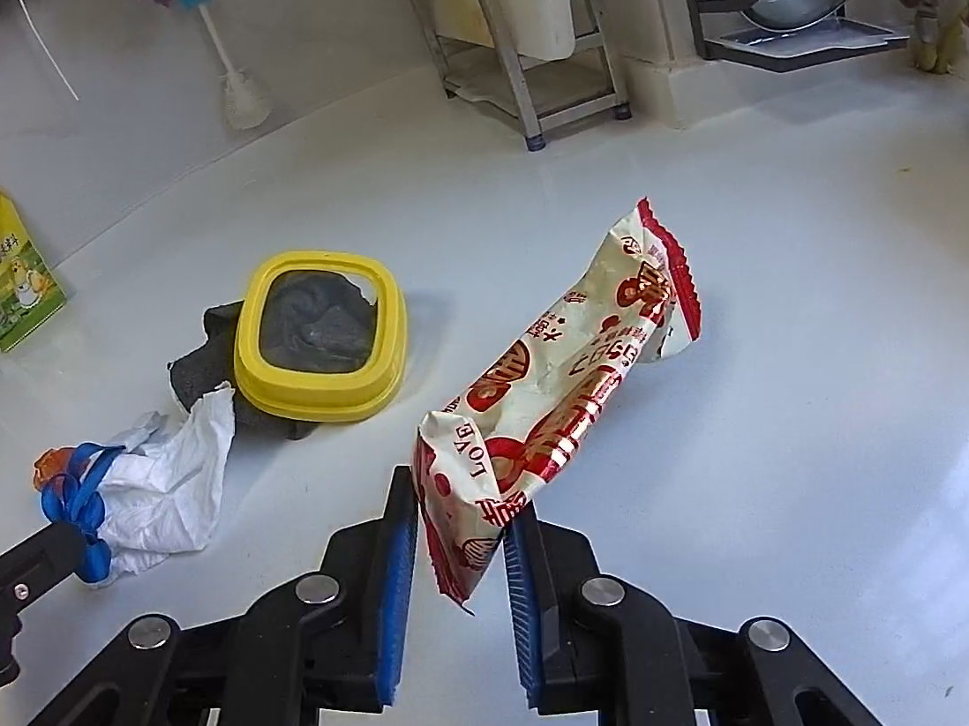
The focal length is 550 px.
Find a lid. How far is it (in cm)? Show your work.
Position in the image: (319, 352)
Edges: (237, 330), (406, 343)
Span in the image = sqrt((406 - 237)^2 + (343 - 330)^2) = 169 px
Actual span ≈ 6.6 cm
Distance from the camera = focal length * actual span / span in the image = 550 * 6.6 / 169 = 21.5 cm
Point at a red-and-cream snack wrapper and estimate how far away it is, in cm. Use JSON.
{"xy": [485, 452], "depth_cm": 11.3}
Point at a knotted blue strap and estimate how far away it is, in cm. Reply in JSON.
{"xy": [68, 499], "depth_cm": 19.2}
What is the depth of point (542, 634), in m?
0.072
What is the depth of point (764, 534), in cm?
12.8
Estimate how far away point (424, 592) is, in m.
0.151
